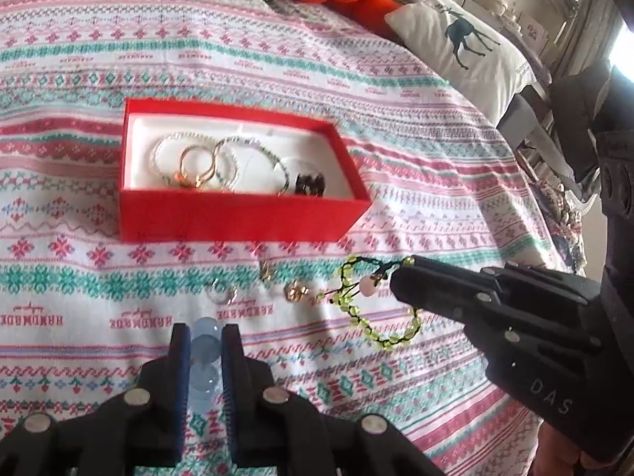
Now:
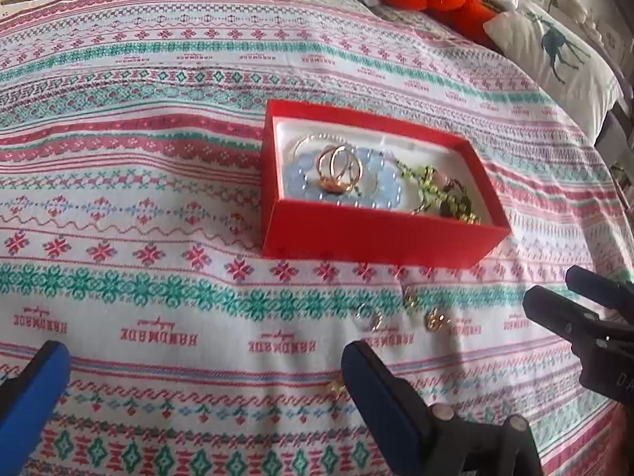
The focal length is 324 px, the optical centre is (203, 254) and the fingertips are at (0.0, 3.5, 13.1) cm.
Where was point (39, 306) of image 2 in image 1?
out of view
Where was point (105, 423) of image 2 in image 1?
out of view
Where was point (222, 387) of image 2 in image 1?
[88, 361]
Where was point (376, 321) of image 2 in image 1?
[231, 295]
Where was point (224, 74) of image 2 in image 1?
[98, 76]
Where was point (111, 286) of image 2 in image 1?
out of view
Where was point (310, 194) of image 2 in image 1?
[162, 183]
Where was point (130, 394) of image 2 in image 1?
[14, 372]
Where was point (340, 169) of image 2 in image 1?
[192, 158]
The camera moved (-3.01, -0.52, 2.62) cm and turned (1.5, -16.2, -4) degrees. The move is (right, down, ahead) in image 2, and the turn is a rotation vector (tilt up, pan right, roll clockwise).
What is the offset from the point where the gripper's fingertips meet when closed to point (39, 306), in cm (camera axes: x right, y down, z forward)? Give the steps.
Same point in image 1: out of view, so can't triangulate
Estimated depth ≈ 16.9 cm
Right of the camera ≈ -9.5 cm
Down from the camera ≈ 3.0 cm
Offset = (right, down, depth) - fingertips = (-9.5, 3.0, 16.9) - (0.0, 3.5, 13.1) = (-9.5, -0.5, 3.8) cm
Between the fingers? no
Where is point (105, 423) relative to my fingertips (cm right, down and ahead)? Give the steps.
Same point in image 1: out of view, so can't triangulate
Estimated depth ≈ 14.7 cm
Right of the camera ≈ -5.1 cm
Down from the camera ≈ 8.8 cm
Offset = (right, down, depth) - fingertips = (-5.1, 8.8, 14.7) - (0.0, 3.5, 13.1) = (-5.1, 5.3, 1.6) cm
Between the fingers? no
